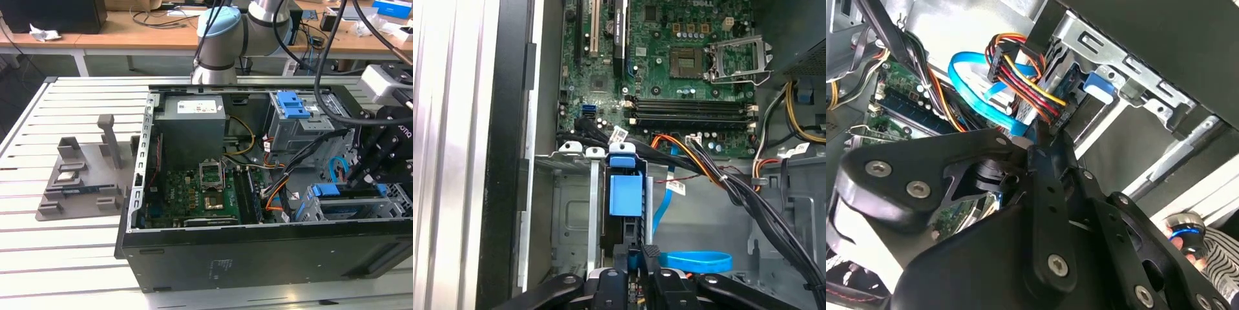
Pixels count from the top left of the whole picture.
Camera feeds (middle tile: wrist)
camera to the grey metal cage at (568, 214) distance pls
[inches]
Maybe 12.5 in.
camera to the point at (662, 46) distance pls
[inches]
Maybe 12.8 in.
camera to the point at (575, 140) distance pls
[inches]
Maybe 10.6 in.
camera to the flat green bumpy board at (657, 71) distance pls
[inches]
Maybe 12.7 in.
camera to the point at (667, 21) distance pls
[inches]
Maybe 12.9 in.
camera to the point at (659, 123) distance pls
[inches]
Maybe 11.7 in.
